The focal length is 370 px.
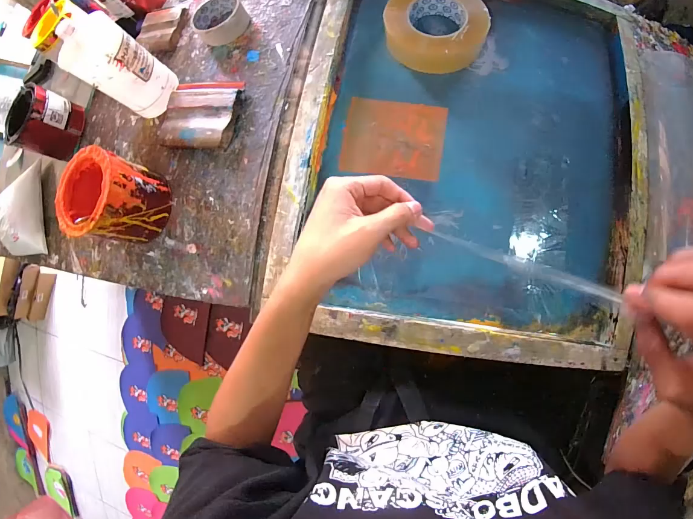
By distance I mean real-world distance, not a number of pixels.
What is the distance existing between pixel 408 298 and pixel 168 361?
1.019 m

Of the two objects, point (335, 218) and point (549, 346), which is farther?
point (549, 346)

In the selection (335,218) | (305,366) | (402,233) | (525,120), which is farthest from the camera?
(305,366)

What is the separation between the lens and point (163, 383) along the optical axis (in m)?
1.112

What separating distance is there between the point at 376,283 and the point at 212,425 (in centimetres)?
24.9

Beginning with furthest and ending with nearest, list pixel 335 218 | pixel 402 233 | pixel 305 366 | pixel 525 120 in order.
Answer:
pixel 305 366
pixel 525 120
pixel 402 233
pixel 335 218

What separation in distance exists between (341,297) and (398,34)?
345 mm

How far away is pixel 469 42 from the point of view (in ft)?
1.287

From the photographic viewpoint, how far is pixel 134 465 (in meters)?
1.127

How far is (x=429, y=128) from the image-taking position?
434mm

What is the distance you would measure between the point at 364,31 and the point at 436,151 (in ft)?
0.687

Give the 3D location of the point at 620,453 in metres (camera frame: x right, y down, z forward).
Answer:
(0.301, 0.214, 0.285)

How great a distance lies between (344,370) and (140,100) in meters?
0.476

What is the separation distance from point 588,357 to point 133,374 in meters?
1.351

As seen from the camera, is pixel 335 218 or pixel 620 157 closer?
pixel 335 218

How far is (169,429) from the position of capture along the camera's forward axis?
1105 millimetres

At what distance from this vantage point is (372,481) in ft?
0.926

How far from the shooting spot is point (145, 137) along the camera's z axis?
1.641ft

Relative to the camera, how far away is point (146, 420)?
1.127m

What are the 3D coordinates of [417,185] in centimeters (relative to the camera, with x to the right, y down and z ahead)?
(8.4, -8.9, 43.5)

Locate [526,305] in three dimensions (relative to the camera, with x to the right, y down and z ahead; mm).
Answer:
(217, 54, 409)

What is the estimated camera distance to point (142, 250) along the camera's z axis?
493mm
